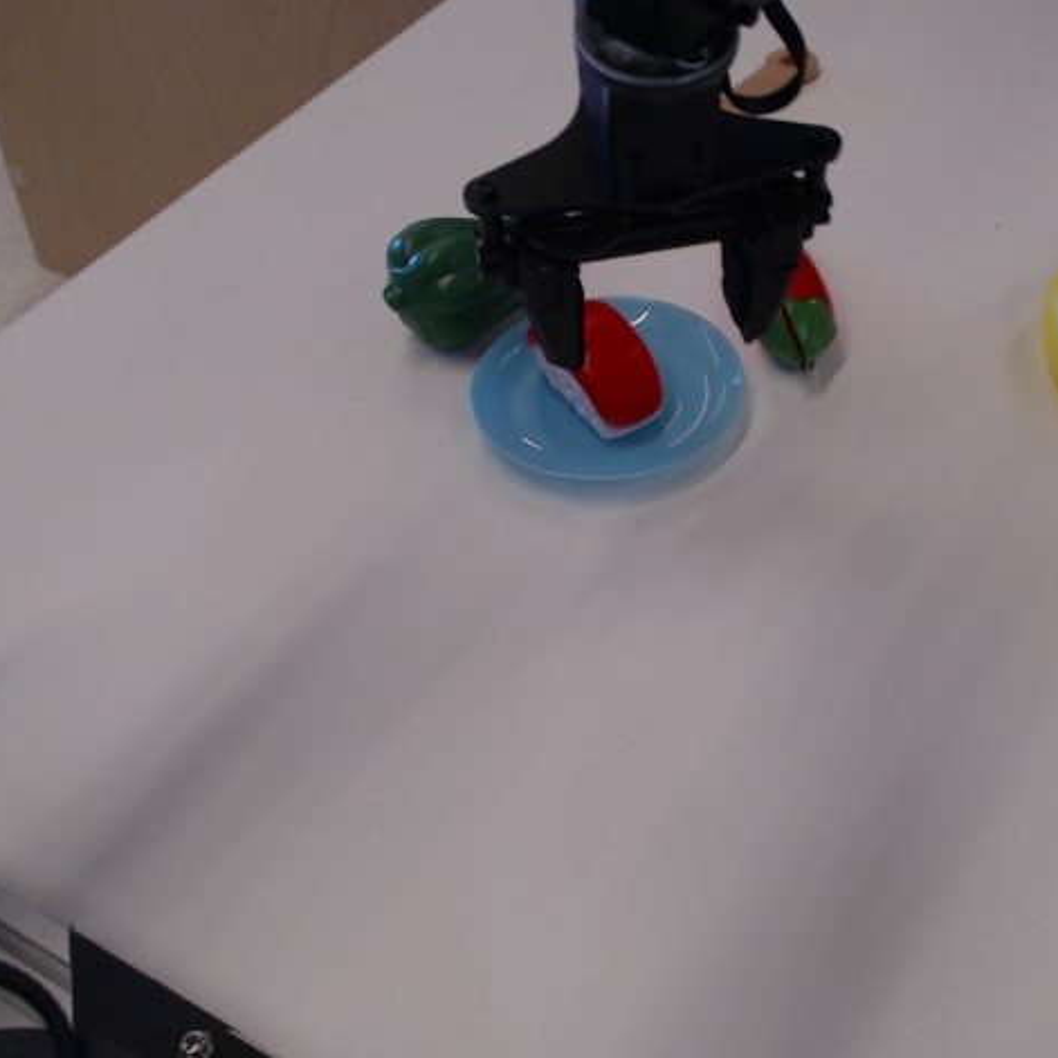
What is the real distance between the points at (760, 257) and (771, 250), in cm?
0.4
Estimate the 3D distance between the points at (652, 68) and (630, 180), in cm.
3.7
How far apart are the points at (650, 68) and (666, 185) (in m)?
0.041
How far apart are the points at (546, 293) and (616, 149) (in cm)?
4.9
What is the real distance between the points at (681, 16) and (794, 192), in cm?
8.1
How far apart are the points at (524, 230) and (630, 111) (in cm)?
5.1
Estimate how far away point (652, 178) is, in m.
0.353
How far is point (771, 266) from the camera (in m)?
0.388
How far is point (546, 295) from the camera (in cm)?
37.5
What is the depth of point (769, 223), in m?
0.379
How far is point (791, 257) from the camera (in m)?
0.387
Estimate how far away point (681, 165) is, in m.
0.351
